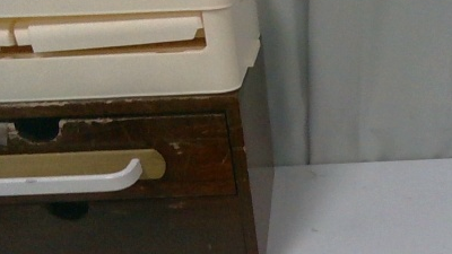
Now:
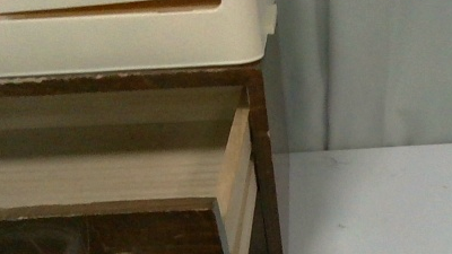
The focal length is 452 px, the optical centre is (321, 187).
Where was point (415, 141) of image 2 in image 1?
[387, 157]
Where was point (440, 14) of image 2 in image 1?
[404, 46]
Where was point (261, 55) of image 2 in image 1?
[239, 86]
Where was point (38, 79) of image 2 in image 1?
[61, 103]
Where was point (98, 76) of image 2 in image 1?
[109, 101]
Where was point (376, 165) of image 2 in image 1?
[351, 177]
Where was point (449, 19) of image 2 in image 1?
[412, 51]
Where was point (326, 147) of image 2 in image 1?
[307, 162]
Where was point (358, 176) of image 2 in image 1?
[334, 187]
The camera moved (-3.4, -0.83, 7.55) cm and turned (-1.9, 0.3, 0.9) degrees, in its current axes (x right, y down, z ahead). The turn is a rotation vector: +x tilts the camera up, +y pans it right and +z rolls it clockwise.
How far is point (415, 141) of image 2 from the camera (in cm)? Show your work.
In image 1: (387, 157)
Lens distortion: small
With the camera's turn undone = (387, 157) rotated by (1.9, -0.3, -0.9) degrees = (384, 141)
Parallax in x = 384 − 415 = -31 px
Pixels from centre = 384 − 321 = 63 px
Depth = (focal length × move right − pixels from centre × move ahead) / parallax = (452 × (-3.4) − 63 × 7.55) / (-31) = (-1536.8 − 475.65) / (-31) = -2012.45 / (-31) = 64.9 cm
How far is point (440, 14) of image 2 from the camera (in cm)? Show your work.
In image 1: (404, 46)
Lens distortion: small
With the camera's turn undone = (404, 46) rotated by (1.9, -0.3, -0.9) degrees = (400, 28)
Parallax in x = 400 − 440 = -40 px
Pixels from centre = 400 − 321 = 79 px
Depth = (focal length × move right − pixels from centre × move ahead) / parallax = (452 × (-3.4) − 79 × 7.55) / (-40) = (-1536.8 − 596.45) / (-40) = -2133.25 / (-40) = 53.3 cm
